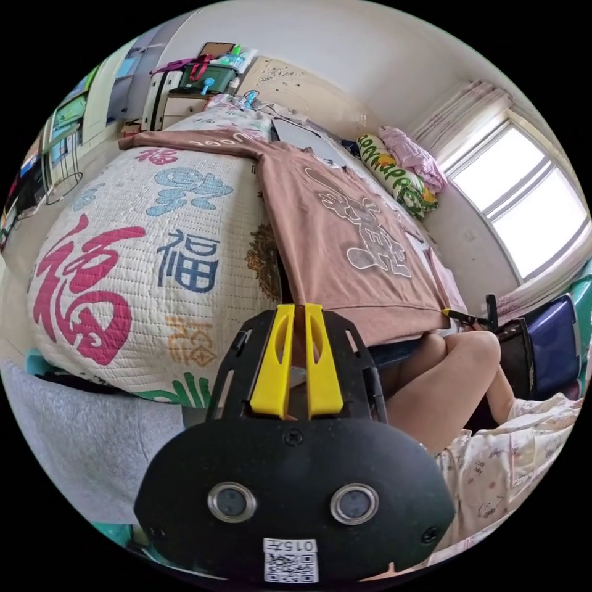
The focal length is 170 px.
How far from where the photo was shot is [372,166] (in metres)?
1.352

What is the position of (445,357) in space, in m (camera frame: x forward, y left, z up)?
(0.409, -0.459, -0.174)

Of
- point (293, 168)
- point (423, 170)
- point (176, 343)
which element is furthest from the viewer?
point (423, 170)

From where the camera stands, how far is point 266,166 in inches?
14.25

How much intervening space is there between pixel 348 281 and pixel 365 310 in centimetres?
6.3

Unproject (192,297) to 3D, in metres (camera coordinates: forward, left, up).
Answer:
(0.191, 0.132, 0.005)

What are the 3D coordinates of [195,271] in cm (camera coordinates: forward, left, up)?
(20.1, 13.6, 3.9)

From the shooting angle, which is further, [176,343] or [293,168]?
[293,168]

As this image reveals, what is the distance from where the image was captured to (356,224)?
0.451 metres

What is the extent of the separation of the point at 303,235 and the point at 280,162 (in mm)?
331

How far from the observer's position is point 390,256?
47.5cm

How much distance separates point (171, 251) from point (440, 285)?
105.3cm

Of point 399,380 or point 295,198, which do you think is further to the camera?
point 399,380

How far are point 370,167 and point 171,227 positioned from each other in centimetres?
196.1

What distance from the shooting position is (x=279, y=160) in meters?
0.436

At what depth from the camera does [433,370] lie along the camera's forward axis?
0.358m

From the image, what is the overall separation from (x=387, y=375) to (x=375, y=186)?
1237 millimetres

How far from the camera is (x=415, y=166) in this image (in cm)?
105.4

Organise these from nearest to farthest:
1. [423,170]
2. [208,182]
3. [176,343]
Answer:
[176,343], [208,182], [423,170]

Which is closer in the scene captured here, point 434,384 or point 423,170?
point 434,384

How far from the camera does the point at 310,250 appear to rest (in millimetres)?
304

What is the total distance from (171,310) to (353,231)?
0.430 m

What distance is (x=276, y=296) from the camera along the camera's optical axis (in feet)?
0.815
